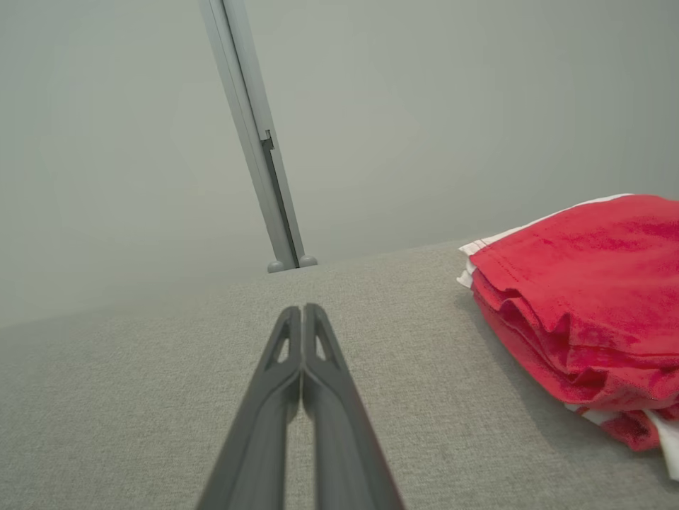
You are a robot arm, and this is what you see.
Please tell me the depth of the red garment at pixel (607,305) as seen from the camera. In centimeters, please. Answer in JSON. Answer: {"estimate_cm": 19.1}
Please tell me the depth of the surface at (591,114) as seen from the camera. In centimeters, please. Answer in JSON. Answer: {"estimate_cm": 67.8}
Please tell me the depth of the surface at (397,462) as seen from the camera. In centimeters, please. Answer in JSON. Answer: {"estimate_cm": 18.0}
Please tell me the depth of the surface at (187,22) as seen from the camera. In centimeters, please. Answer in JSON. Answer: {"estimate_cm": 59.6}
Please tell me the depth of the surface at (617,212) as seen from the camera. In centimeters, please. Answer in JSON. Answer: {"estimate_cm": 25.5}
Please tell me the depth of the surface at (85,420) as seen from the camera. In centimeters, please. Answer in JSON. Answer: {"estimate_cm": 24.0}
